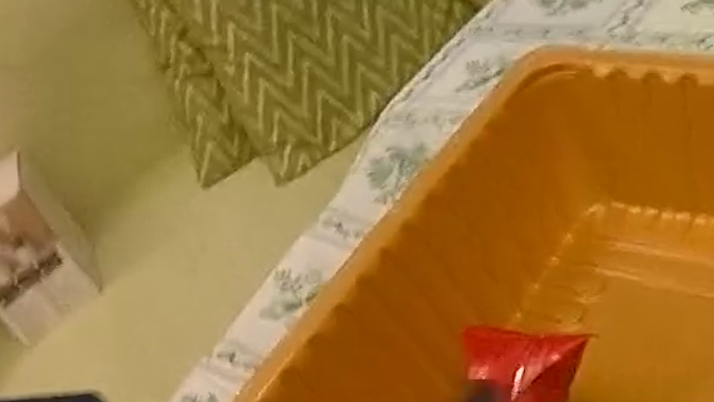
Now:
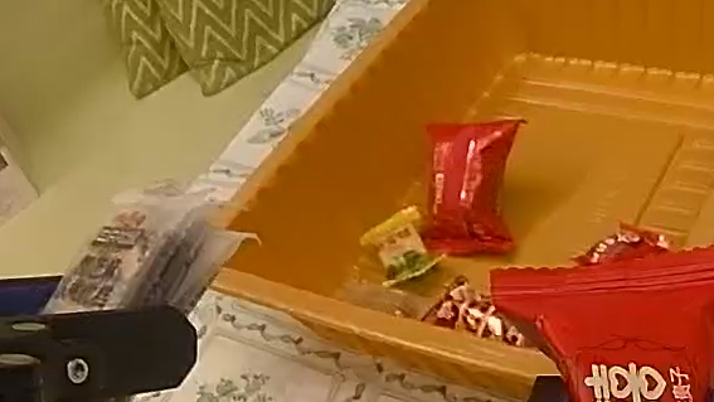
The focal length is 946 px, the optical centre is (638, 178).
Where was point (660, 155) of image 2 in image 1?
out of view
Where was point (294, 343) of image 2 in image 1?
out of view
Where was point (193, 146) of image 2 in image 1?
[262, 242]
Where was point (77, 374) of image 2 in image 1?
out of view
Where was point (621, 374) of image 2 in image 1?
out of view
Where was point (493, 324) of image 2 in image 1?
out of view
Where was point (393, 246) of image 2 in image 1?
out of view
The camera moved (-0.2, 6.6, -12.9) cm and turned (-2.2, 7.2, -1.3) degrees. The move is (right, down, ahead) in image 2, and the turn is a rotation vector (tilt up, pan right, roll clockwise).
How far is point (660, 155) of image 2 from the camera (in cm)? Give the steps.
Same point in image 1: out of view, so can't triangulate
Depth by eye: about 46.4 cm
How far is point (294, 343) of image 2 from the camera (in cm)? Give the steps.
Same point in image 1: out of view, so can't triangulate
Depth by eye: about 40.5 cm
